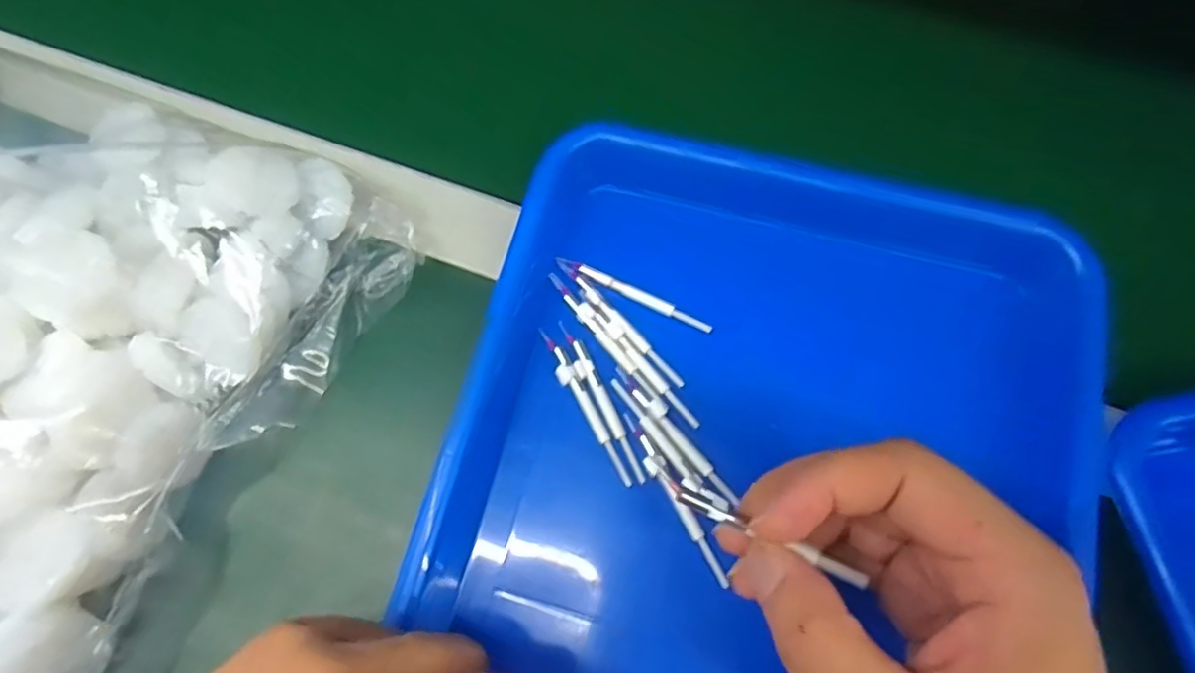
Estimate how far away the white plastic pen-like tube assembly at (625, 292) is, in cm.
29.9
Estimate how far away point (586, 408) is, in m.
0.283
